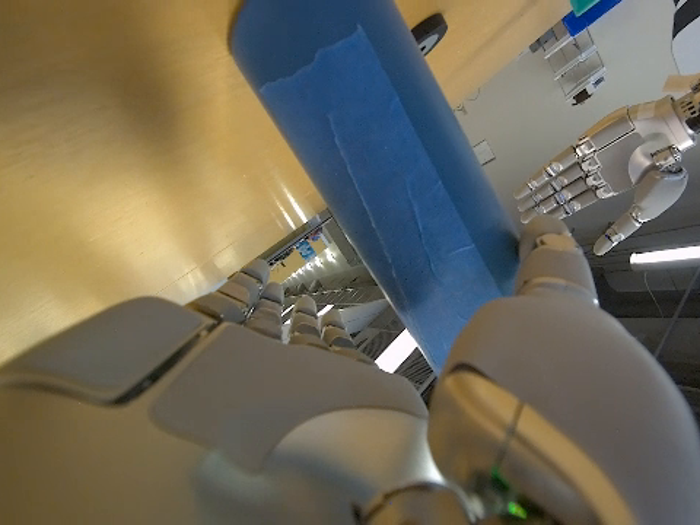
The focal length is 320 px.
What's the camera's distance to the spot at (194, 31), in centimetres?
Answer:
11.8 centimeters
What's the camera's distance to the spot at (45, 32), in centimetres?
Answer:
8.9 centimeters
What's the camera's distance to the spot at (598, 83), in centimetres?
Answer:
331.6 centimeters
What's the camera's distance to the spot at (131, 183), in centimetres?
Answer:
18.8 centimeters
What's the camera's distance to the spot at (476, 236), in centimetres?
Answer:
12.6 centimeters
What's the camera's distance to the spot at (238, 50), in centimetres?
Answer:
12.7 centimeters
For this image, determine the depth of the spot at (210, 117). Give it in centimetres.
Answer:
17.6 centimeters
